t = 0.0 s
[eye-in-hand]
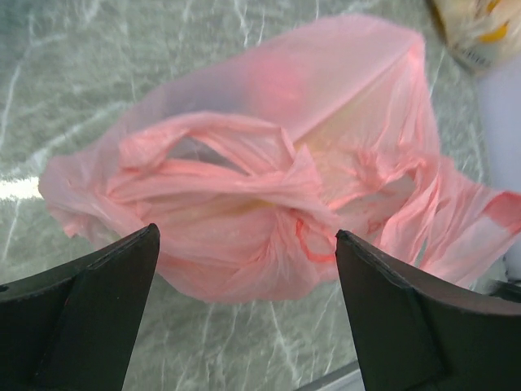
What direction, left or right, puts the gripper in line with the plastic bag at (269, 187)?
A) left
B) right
B) right

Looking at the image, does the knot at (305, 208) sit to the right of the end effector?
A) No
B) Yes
B) Yes

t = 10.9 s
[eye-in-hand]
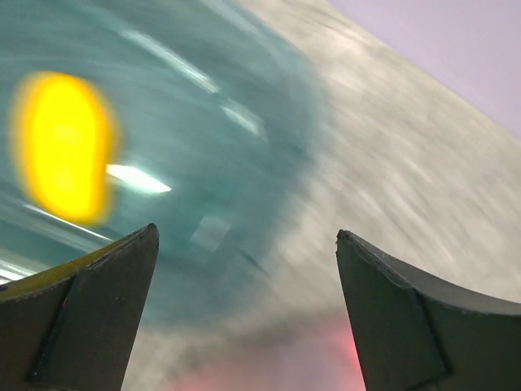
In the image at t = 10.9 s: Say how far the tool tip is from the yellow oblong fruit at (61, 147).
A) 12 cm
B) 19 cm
B) 19 cm

